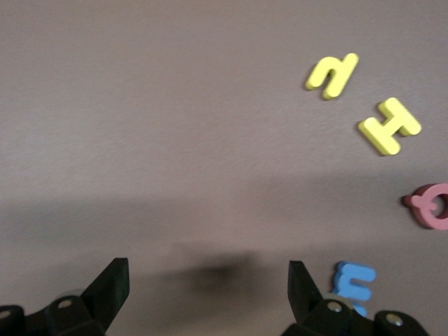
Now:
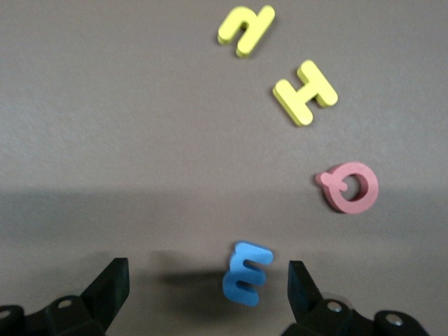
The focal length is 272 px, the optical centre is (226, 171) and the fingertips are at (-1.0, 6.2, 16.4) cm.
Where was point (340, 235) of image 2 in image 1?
[431, 249]
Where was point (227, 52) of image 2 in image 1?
[314, 95]
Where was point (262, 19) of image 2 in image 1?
[346, 66]
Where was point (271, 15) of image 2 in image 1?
[354, 61]
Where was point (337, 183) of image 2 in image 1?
[427, 204]
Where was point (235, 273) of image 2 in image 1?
[343, 291]
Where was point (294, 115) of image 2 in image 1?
[381, 146]
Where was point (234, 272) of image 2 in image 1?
[342, 290]
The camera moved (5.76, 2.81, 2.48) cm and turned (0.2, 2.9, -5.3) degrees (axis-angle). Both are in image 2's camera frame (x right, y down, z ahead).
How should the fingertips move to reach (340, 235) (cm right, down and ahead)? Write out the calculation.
Same point in image 1: (431, 249)
Lens distortion: small
With the camera's turn undone = (431, 249) rotated by (-0.2, -2.9, 5.3) degrees = (403, 265)
Shift in x = 403 - 340 = 63 px
Pixels from centre = 403 - 226 = 177 px
Depth = (focal length × move right - pixels from centre × move ahead) / shift = (272 × 5.76 - 177 × 2.48) / 63 = (1566.72 - 438.96) / 63 = 1127.76 / 63 = 17.9 cm
Right of the camera = (x - centre x) × depth / focal length = (340 - 226) × 17.9 / 272 = 7.5 cm
Down from the camera = (y - centre y) × depth / focal length = (235 - 171) × 17.9 / 272 = 4.2 cm
From the fingertips = (right, down, depth) - fingertips = (7.5, 4.2, 17.9) - (-1.0, 6.2, 16.4) = (8.5, -2.0, 1.5) cm
Between the fingers? no
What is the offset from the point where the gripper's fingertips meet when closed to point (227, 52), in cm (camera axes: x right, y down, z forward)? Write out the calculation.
Same point in image 1: (314, 95)
Lens distortion: small
With the camera's turn undone = (314, 95) rotated by (-0.2, -2.9, 5.3) degrees = (305, 105)
Shift in x = 305 - 227 = 78 px
Pixels from centre = 305 - 226 = 79 px
Depth = (focal length × move right - pixels from centre × move ahead) / shift = (272 × 5.76 - 79 × 2.48) / 78 = (1566.72 - 195.92) / 78 = 1370.8 / 78 = 17.6 cm
Right of the camera = (x - centre x) × depth / focal length = (227 - 226) × 17.6 / 272 = 0.1 cm
Down from the camera = (y - centre y) × depth / focal length = (52 - 171) × 17.6 / 272 = -7.7 cm
From the fingertips = (right, down, depth) - fingertips = (0.1, -7.7, 17.6) - (-1.0, 6.2, 16.4) = (1.1, -13.9, 1.2) cm
Between the fingers? no
